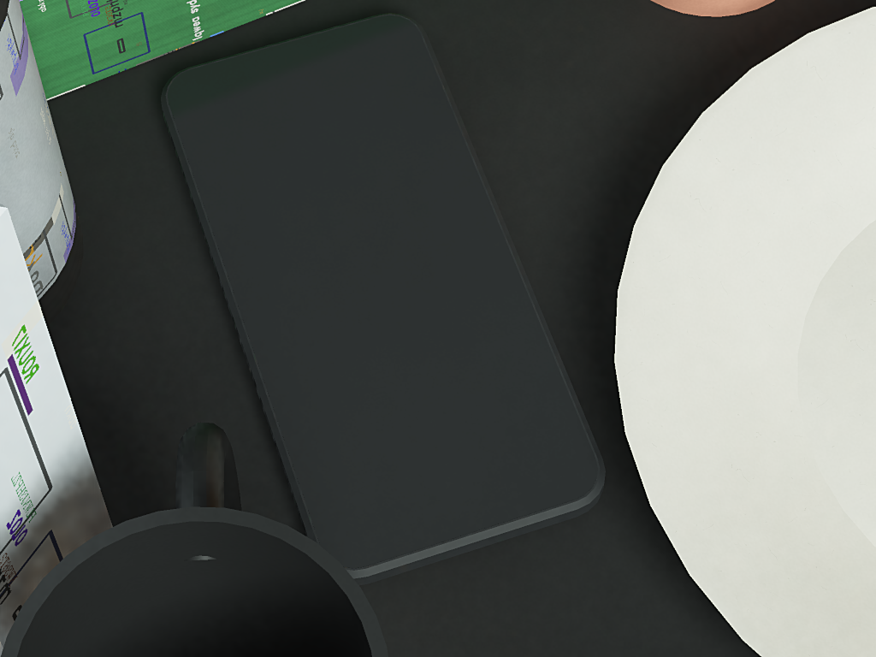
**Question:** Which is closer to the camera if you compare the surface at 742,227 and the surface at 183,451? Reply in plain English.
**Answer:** The surface at 183,451, it seems.

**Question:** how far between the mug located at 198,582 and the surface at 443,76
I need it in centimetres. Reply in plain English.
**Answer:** They're about 19.7 centimeters apart.

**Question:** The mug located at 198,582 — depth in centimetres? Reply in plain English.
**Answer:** Maybe 45.0 centimeters.

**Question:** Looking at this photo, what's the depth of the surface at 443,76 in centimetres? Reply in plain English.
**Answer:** The camera is 59.7 centimeters from the surface at 443,76.

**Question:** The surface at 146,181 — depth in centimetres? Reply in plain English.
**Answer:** It's about 58.9 centimeters away.

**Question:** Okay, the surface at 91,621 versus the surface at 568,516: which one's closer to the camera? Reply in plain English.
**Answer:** The surface at 91,621 is closer to the camera.

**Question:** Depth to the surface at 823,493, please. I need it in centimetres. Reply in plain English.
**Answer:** Somewhere near 54.3 centimeters.

